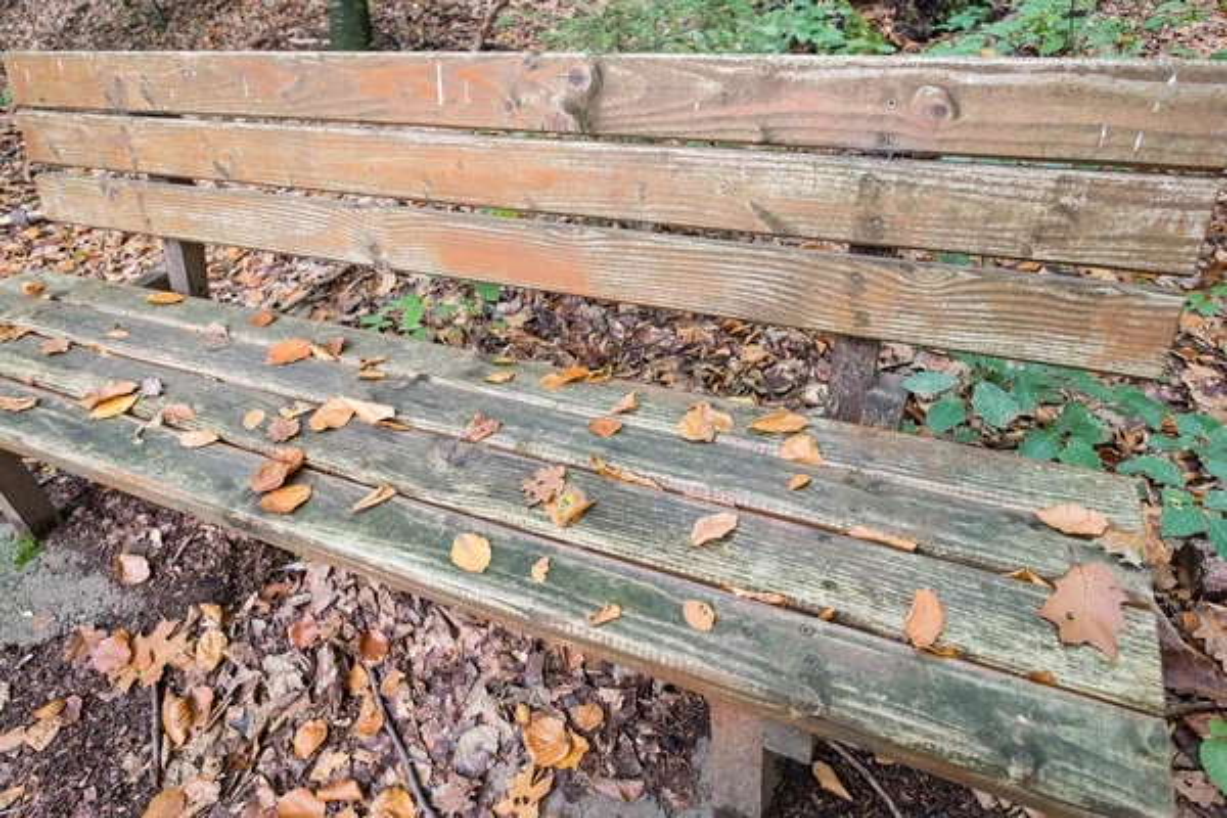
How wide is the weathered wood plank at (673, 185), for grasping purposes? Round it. Probably around 0.09 m.
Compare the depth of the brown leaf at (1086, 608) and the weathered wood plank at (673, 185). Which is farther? The weathered wood plank is the farther one.
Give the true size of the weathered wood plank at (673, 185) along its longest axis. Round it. My estimate is 1.66 m.
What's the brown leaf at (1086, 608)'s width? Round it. That'd be about 0.08 m.
